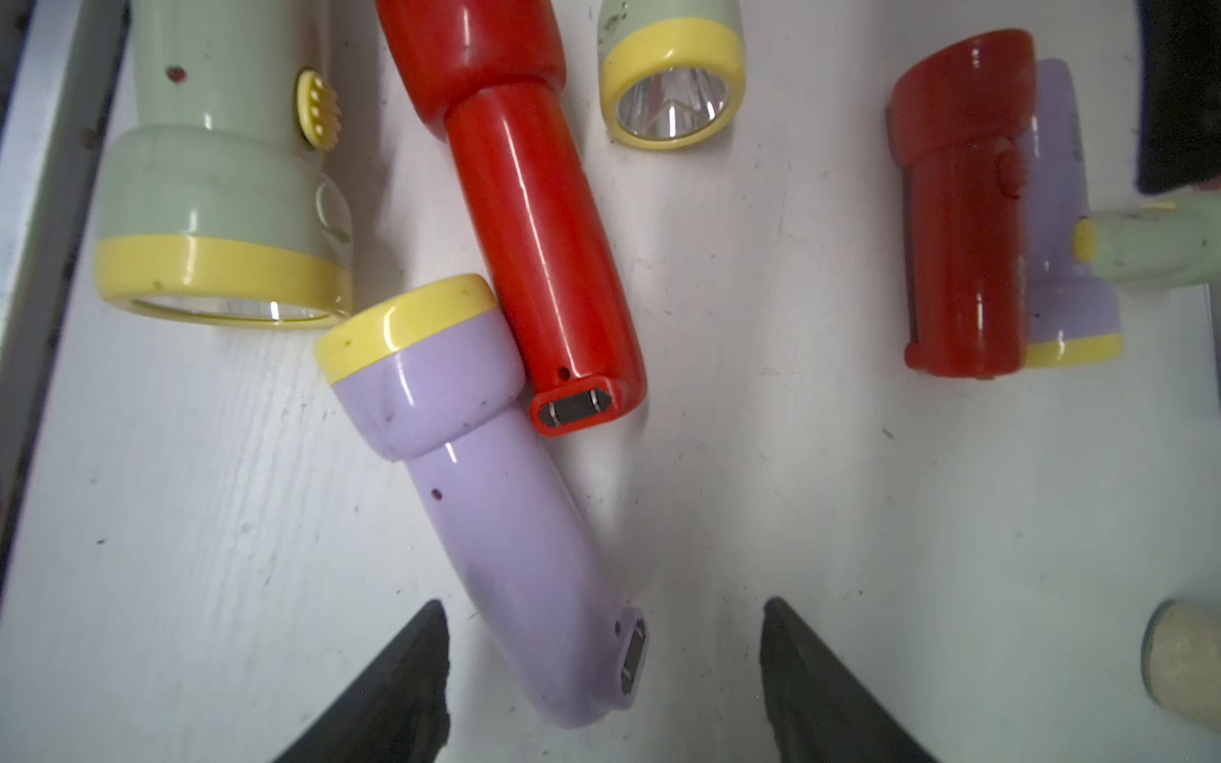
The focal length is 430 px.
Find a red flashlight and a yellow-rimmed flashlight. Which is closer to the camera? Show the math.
Red flashlight: at (964, 96), depth ≈ 15.8 cm
Yellow-rimmed flashlight: at (671, 49), depth ≈ 11.9 cm
Compare the depths: 11.9 < 15.8
Closer: yellow-rimmed flashlight
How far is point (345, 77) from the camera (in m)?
0.131
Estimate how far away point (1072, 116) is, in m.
0.176
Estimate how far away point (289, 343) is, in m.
0.126
